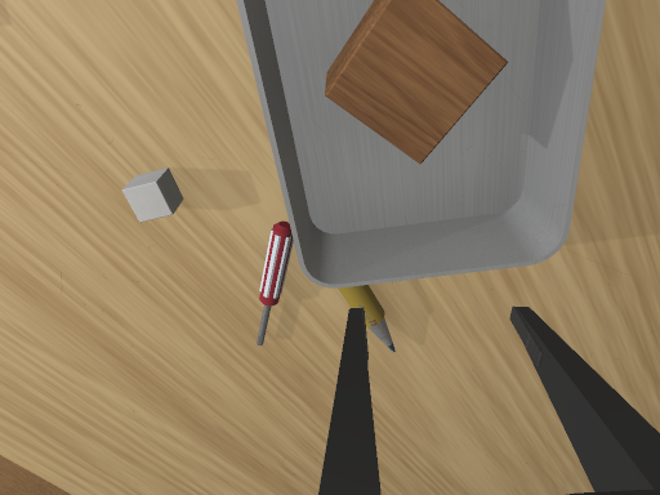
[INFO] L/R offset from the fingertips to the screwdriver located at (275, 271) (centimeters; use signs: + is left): +6.4
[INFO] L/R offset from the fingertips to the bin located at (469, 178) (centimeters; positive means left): -5.0
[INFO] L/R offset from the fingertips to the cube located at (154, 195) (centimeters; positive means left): +12.6
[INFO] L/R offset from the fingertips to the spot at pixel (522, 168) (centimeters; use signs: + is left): -7.9
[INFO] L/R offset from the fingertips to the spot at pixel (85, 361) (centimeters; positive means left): +22.1
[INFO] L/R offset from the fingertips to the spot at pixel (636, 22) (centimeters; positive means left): -11.7
